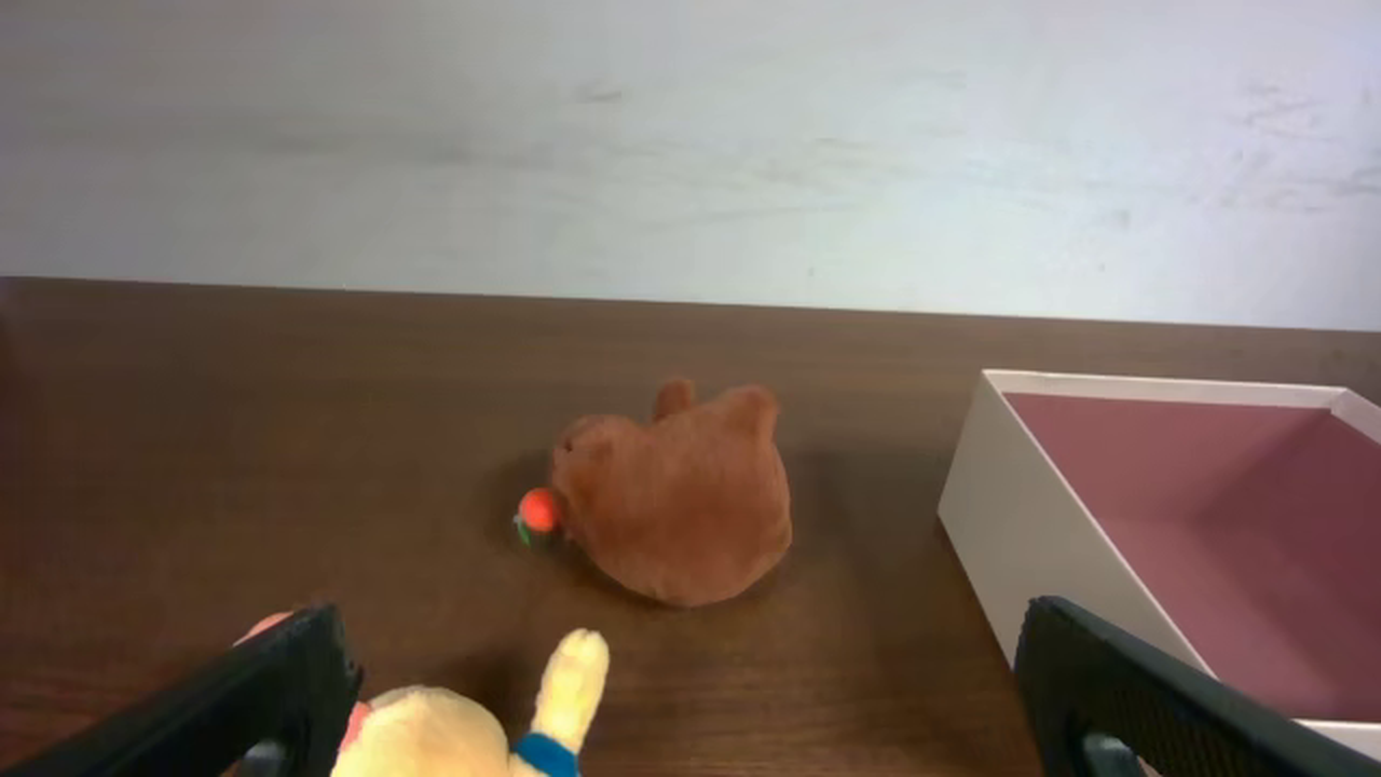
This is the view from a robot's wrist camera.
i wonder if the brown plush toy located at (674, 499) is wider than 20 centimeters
no

